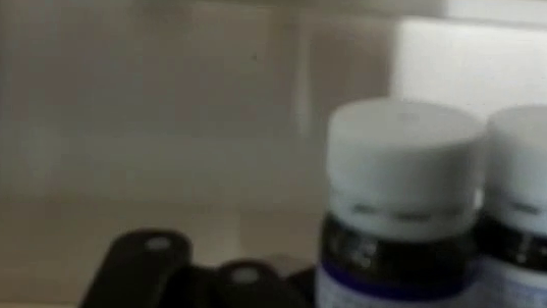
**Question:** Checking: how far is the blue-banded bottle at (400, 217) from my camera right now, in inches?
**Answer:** That's 4.3 in.

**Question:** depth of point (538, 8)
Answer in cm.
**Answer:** Somewhere near 17.9 cm.

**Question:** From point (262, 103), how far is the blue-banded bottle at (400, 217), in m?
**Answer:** Estimated: 0.086 m.

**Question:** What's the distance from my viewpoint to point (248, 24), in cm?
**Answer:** It's about 18.7 cm away.

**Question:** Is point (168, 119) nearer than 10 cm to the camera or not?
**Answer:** No.

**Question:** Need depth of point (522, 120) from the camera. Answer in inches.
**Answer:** Approximately 4.6 in.

